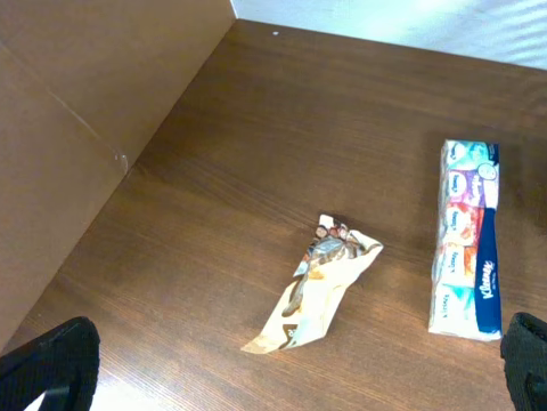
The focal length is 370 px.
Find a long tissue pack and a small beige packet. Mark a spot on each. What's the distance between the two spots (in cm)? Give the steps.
Long tissue pack: pixel (466, 241), depth ≈ 46.1 cm
Small beige packet: pixel (316, 281), depth ≈ 46.4 cm
Difference across the image ≈ 19.4 cm
Depth difference = 46.4 - 46.1 = 0.3 cm
Distance = √(difference across the image² + depth difference²) = √(19.4² + 0.3²) = 19.4 cm
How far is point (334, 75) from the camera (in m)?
0.700
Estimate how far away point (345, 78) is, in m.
0.693
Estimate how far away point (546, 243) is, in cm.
50.3
